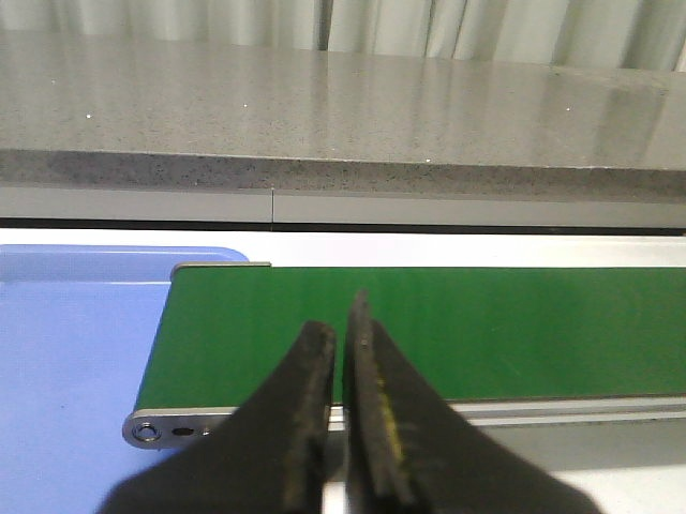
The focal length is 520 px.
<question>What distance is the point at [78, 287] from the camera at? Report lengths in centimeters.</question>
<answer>49.7</answer>
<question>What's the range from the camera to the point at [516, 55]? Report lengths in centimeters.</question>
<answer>118.3</answer>
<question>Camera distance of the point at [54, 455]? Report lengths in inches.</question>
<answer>13.5</answer>
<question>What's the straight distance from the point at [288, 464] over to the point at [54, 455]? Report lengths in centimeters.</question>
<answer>35.5</answer>
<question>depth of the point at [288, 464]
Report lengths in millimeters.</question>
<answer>62</answer>
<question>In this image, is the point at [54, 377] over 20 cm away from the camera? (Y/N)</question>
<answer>Y</answer>
